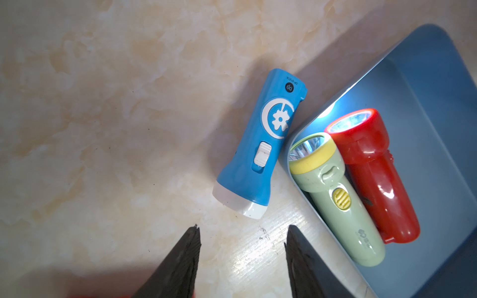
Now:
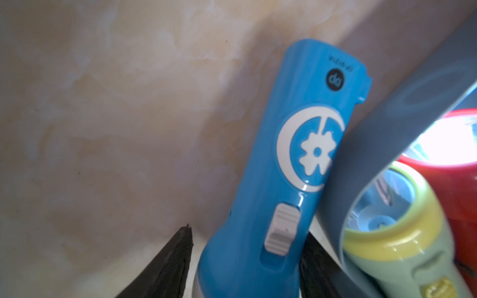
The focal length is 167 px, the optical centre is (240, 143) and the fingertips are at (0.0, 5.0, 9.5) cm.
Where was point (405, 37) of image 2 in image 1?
[333, 73]
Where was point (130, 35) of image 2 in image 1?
[188, 59]
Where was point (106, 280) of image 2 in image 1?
[151, 200]
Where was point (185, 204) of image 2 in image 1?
[206, 154]
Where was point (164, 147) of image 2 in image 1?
[198, 119]
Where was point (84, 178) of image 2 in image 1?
[151, 133]
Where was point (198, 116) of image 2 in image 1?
[219, 104]
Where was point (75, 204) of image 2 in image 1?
[143, 147]
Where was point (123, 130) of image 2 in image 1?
[177, 107]
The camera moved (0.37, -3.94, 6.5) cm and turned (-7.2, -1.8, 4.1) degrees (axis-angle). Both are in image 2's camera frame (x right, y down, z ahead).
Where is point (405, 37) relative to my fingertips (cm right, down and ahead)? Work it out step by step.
In image 1: (333, 73)
Lens distortion: small
Without the rotation = (333, 73) rotated by (7.2, 1.8, -4.1) degrees = (340, 38)
Disparity in x = 340 - 405 = -65 px
Pixels from centre = 340 - 240 = 100 px
Depth = (focal length * move right - pixels from centre * move ahead) / disparity = (167 * 0.37 - 100 * 6.5) / (-65) = (61.79 - 650) / (-65) = -588.21 / (-65) = 9.0 cm
Right of the camera: about 9.0 cm
Down from the camera: about -5.4 cm
Offset = (right, down, depth) - fingertips = (9.0, -5.4, 9.0) - (0.0, 5.0, 9.5) = (9.0, -10.4, -0.5) cm
If I closed now, would that point be between the fingertips? no
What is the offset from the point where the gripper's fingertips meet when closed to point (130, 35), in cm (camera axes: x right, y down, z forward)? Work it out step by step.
In image 1: (188, 59)
Lens distortion: small
Without the rotation = (188, 59) rotated by (7.2, 1.8, -4.1) degrees = (183, 36)
Disparity in x = 183 - 130 = 53 px
Pixels from centre = 183 - 240 = -57 px
Depth = (focal length * move right - pixels from centre * move ahead) / disparity = (167 * 0.37 - (-57) * 6.5) / 53 = (61.79 - (-370.5)) / 53 = 432.29 / 53 = 8.2 cm
Right of the camera: about -5.4 cm
Down from the camera: about -5.0 cm
Offset = (right, down, depth) - fingertips = (-5.4, -5.0, 8.2) - (0.0, 5.0, 9.5) = (-5.4, -10.0, -1.3) cm
If I closed now, would that point be between the fingertips? no
